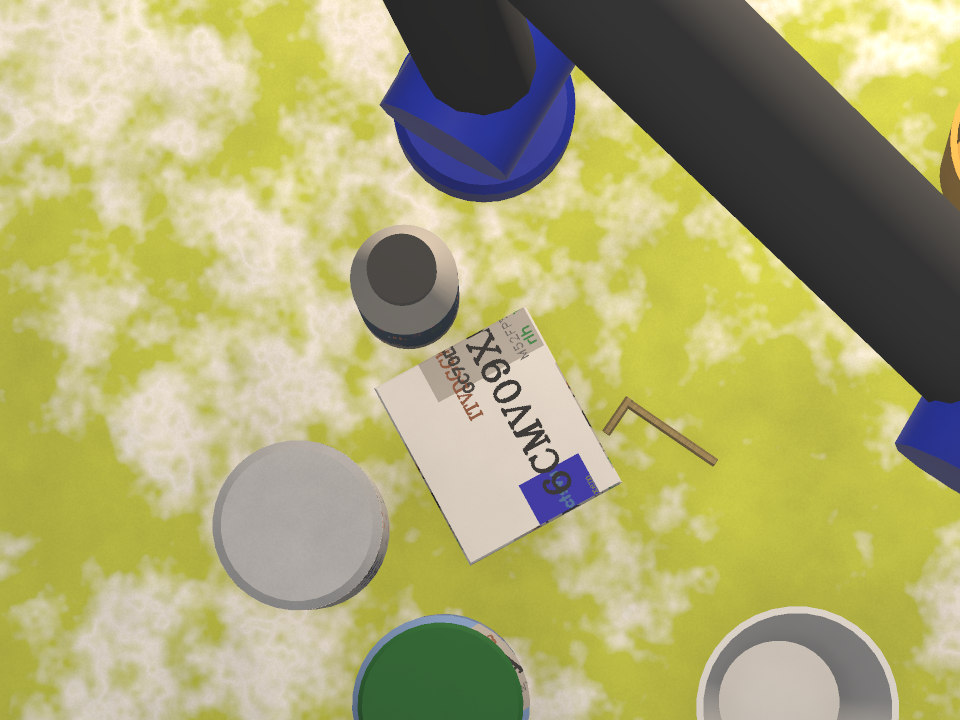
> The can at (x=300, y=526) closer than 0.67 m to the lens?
no
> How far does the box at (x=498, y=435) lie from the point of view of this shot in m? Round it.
approximately 1.4 m
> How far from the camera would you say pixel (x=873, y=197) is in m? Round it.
approximately 0.9 m
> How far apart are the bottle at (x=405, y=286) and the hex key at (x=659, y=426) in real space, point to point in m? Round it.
approximately 0.2 m
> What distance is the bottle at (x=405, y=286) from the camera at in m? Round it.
approximately 1.3 m
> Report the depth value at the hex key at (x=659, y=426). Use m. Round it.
approximately 1.4 m
